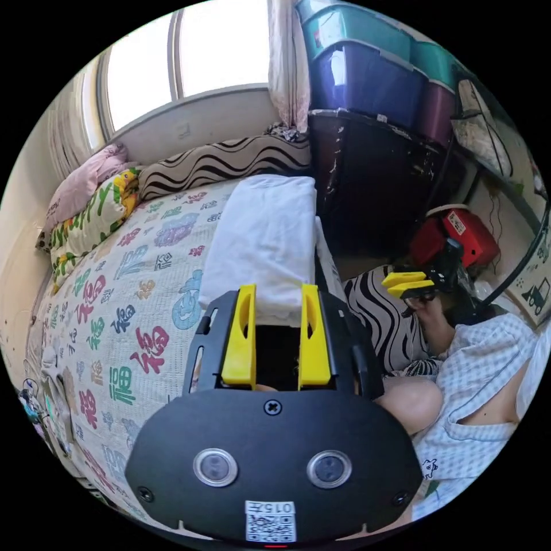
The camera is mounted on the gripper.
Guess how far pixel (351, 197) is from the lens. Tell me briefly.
That's 0.655 meters.
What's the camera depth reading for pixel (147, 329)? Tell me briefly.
0.340 meters from the camera.
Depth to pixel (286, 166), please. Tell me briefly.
Around 0.801 meters.
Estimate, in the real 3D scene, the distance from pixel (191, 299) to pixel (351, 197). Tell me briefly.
That's roughly 0.772 meters.
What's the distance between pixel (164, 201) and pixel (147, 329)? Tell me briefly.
About 0.829 meters apart.
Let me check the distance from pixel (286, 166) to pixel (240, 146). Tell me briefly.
~0.299 meters
